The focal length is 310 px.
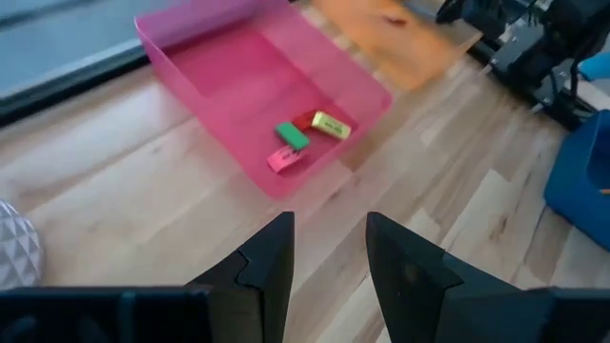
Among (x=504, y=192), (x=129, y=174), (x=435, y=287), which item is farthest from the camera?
(x=504, y=192)

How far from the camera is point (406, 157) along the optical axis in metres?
0.424

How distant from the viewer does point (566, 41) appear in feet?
1.596

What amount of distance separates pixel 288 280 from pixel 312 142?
31.7cm

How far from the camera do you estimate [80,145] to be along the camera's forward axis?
32.3 centimetres

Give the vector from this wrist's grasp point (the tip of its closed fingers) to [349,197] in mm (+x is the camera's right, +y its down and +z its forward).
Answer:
(40, 9, 262)

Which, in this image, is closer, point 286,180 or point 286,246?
point 286,246

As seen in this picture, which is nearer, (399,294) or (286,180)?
(399,294)

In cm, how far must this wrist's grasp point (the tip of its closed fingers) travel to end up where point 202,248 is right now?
23.2

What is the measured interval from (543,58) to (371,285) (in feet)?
1.645

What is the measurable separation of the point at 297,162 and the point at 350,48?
0.249m

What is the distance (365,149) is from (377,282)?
332mm

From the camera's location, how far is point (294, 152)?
1.246 ft

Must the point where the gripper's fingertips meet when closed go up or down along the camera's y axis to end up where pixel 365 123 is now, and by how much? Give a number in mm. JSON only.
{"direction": "up", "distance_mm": 88}

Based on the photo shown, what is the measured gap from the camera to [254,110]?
396 mm

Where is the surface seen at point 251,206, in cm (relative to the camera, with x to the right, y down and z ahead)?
(-6.1, 3.5, 33.7)

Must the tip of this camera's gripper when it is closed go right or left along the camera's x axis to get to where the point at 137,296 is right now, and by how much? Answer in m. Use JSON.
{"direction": "left", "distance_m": 0.029}

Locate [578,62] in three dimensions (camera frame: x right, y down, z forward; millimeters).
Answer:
(437, -181, 493)

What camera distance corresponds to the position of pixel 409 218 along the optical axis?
0.378m

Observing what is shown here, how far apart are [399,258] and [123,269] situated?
0.285m

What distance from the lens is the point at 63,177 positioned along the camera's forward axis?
304 mm

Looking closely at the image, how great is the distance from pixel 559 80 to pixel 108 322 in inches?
27.28

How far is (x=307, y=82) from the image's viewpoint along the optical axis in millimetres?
446

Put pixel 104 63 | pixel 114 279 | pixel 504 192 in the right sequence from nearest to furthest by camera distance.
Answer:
1. pixel 114 279
2. pixel 104 63
3. pixel 504 192

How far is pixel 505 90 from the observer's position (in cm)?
55.8

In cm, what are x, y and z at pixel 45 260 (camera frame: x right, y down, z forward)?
(-22.8, 7.5, 26.6)
